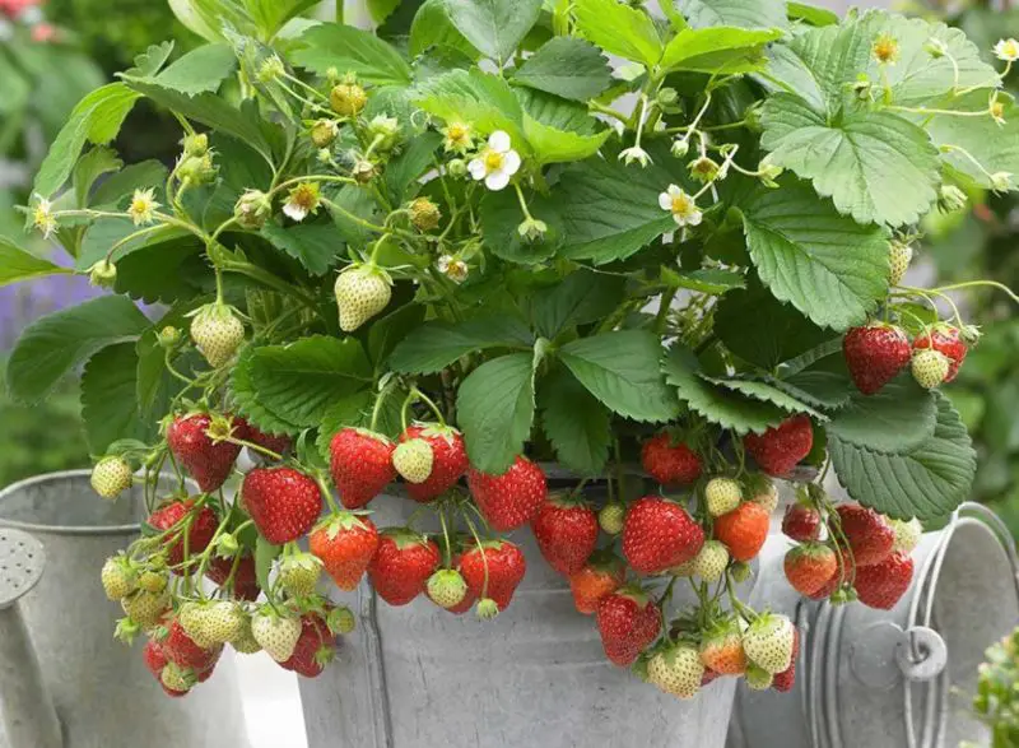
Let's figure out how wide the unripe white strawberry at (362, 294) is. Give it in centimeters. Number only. 2.5
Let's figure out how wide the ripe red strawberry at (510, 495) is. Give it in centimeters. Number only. 3.3
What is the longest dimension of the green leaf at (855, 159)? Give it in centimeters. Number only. 8.8
